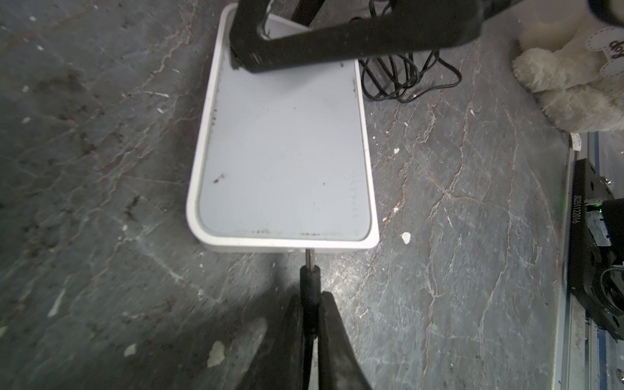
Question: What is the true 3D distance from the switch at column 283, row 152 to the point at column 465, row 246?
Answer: 5.9 inches

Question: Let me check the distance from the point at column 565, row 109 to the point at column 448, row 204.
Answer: 10.9 inches

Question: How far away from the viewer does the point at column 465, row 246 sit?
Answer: 6.2 inches

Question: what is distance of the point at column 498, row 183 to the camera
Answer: 7.9 inches

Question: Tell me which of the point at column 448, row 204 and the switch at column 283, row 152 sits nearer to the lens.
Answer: the switch at column 283, row 152

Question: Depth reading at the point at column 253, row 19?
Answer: 3.2 inches

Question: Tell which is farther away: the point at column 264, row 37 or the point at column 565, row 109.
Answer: the point at column 565, row 109

